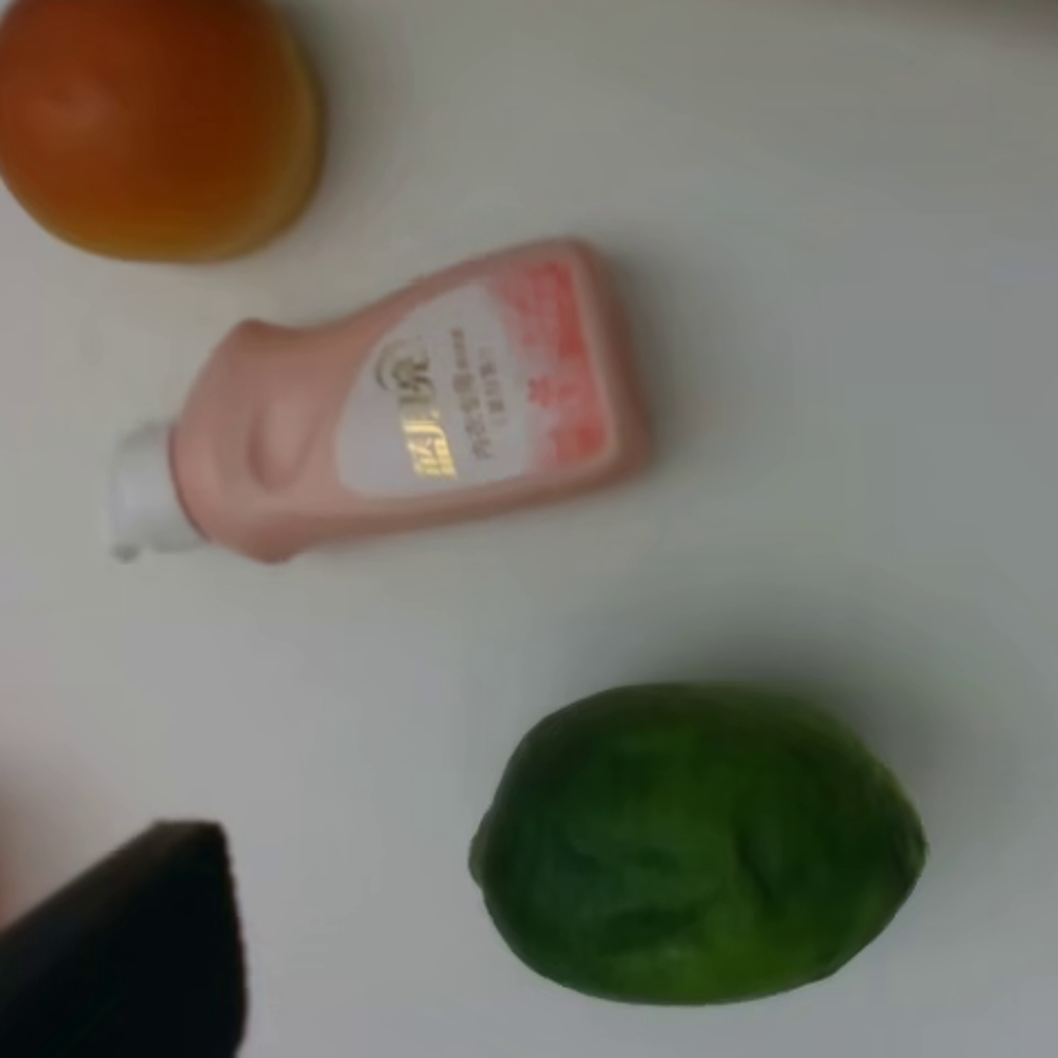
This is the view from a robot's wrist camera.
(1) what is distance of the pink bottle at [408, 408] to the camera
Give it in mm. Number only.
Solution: 278
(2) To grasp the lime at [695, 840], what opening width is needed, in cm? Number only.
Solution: 6.0
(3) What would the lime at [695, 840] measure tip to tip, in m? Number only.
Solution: 0.088
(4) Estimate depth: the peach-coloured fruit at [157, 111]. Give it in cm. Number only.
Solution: 26.8
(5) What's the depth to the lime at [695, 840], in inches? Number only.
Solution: 9.5
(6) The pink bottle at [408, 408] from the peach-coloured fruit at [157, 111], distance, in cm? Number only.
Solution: 7.5
